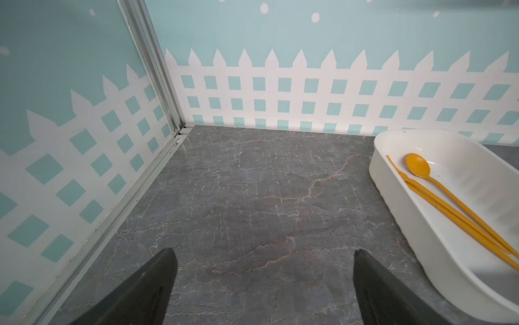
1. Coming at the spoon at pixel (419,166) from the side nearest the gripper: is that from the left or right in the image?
left
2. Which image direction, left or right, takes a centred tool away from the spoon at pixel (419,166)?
left
